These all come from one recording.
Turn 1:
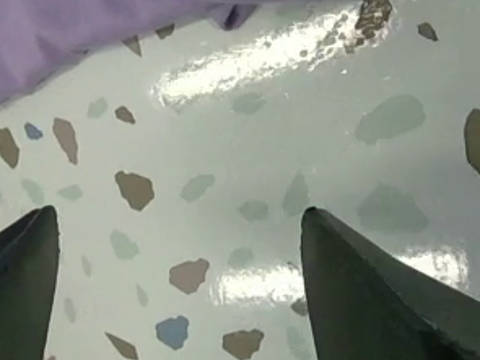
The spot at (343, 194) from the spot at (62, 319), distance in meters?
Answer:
roughly 0.153 meters
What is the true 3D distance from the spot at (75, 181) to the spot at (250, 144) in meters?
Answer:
roughly 0.088 meters
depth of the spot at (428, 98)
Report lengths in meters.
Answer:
roughly 0.178 meters
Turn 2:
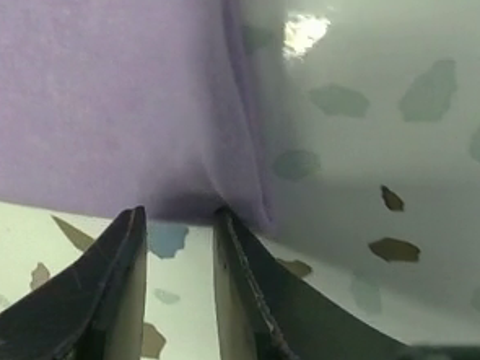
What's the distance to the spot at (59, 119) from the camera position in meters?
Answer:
roughly 0.157 meters
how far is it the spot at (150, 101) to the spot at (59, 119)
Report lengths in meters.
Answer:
roughly 0.028 meters
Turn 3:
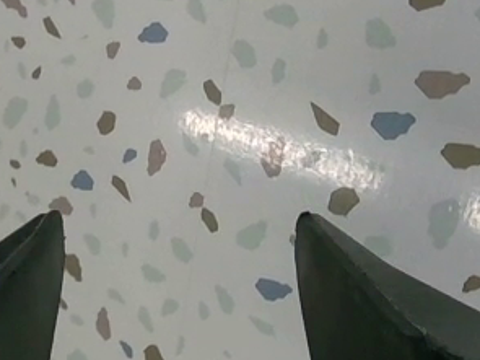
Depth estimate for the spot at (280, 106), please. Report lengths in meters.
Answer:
roughly 0.306 meters
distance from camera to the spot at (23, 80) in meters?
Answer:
roughly 0.394 meters
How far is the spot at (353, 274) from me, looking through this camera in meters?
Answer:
roughly 0.104 meters
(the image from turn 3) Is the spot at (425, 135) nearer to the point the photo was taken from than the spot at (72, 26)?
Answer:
yep
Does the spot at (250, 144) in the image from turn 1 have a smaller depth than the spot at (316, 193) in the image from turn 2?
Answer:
nope
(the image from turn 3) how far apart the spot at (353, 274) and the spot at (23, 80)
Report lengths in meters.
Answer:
roughly 0.338 meters
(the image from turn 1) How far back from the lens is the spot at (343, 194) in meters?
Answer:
roughly 0.197 meters
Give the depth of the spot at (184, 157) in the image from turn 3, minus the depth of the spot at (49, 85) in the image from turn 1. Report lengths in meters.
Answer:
0.079 meters
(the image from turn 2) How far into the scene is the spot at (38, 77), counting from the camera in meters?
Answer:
roughly 0.154 meters
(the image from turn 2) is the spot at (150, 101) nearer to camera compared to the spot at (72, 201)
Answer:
yep
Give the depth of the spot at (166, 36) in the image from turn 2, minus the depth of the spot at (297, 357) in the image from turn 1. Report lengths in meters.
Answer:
-0.085 meters
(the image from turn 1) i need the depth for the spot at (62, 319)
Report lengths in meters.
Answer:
roughly 0.285 meters
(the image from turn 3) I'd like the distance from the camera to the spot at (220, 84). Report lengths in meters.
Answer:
roughly 0.321 meters
